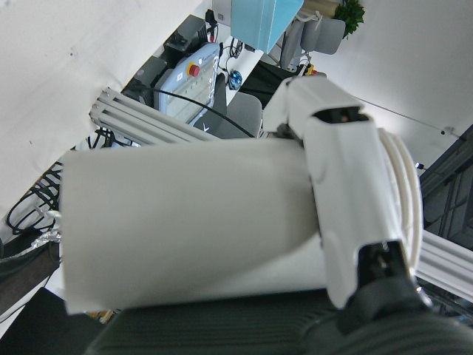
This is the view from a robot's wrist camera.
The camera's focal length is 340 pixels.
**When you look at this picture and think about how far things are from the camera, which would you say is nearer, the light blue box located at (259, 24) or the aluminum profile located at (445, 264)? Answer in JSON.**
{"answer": "aluminum profile"}

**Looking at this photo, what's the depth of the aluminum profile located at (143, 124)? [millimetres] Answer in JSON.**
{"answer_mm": 609}

